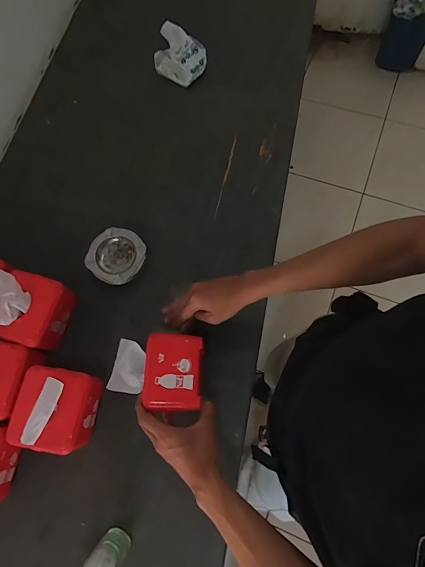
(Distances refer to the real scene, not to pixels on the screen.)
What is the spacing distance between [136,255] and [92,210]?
273 millimetres

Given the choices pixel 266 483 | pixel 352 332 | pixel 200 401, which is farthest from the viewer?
pixel 266 483

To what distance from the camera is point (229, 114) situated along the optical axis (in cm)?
85.5

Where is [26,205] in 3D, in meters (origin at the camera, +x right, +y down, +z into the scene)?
(-0.457, -0.193, 0.818)

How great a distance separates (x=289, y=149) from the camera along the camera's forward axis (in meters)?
0.831

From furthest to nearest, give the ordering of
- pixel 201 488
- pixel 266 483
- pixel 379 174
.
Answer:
pixel 379 174
pixel 266 483
pixel 201 488

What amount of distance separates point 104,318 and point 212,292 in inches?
11.31

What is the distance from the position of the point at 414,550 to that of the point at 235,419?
430 mm

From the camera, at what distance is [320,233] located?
1.638m

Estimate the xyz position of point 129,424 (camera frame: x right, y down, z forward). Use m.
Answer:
(-0.160, 0.273, 0.644)

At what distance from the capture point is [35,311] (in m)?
0.602

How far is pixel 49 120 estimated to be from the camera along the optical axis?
2.834 ft

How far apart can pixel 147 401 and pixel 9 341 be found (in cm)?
28.3

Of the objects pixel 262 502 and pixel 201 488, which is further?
pixel 262 502

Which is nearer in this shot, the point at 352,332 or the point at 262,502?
the point at 352,332

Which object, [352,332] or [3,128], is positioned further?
[3,128]

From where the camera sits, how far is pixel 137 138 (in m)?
0.892

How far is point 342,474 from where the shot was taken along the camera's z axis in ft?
0.970

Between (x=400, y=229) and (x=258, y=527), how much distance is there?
1.333 feet

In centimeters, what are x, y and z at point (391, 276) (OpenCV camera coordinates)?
(24.0, -0.9, 44.5)

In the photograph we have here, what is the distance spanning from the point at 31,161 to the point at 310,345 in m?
0.801

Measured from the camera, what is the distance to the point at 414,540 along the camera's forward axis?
20.8 cm

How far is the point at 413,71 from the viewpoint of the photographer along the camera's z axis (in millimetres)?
1718
